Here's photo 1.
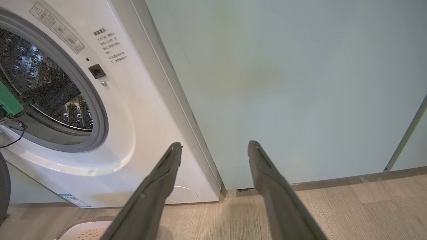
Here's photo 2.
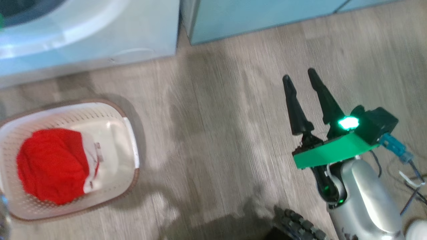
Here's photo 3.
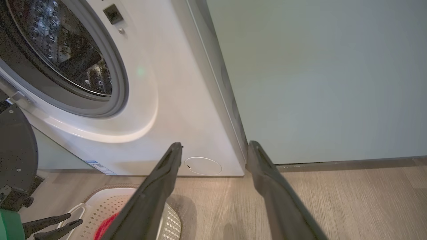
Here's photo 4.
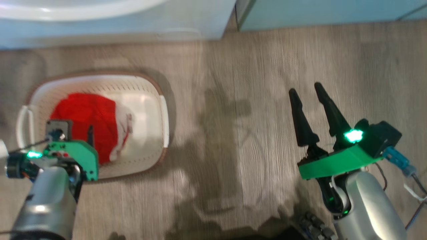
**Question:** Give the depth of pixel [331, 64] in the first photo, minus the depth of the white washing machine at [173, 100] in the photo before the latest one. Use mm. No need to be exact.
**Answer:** -68 millimeters

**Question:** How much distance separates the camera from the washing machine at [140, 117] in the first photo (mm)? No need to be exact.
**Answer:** ~309 millimeters

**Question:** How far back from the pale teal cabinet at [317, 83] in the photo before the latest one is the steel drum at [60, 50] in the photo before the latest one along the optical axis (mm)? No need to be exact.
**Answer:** ~239 millimeters

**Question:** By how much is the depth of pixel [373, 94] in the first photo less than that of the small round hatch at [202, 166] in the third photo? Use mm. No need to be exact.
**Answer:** 212 millimeters

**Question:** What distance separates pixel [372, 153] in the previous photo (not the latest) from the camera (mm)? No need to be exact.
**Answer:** ~337 millimeters

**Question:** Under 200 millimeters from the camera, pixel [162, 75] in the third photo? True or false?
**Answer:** false

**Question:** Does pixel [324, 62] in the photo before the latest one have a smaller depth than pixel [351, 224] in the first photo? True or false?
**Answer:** true

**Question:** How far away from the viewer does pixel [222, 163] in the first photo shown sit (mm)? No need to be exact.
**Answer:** ~394 millimeters

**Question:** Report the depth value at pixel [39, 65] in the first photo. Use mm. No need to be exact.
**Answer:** ~508 millimeters

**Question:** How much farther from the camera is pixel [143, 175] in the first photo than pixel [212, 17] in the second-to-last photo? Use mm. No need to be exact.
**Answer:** 245 millimeters

